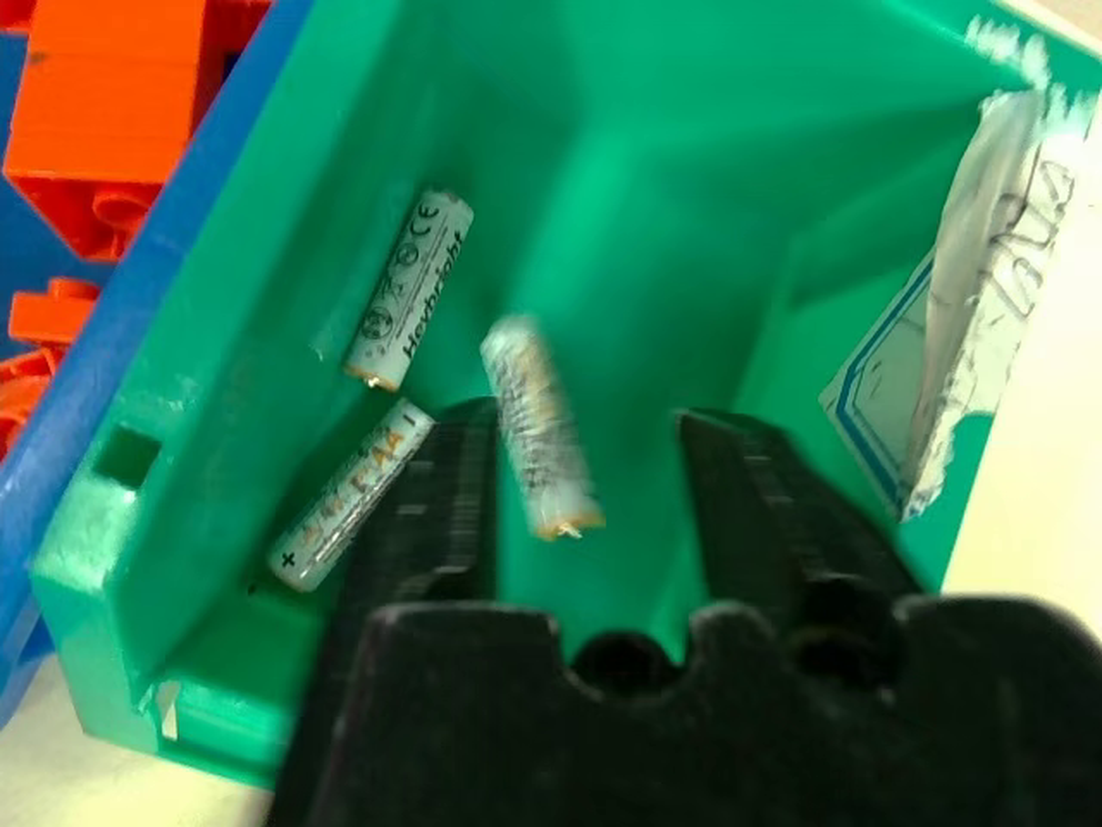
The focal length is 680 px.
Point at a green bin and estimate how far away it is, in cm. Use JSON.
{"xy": [610, 173], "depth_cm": 17.5}
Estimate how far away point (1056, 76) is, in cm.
11.3
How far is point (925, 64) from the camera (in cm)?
11.8
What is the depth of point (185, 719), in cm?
11.0
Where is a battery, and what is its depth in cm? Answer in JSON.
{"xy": [422, 259], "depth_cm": 15.3}
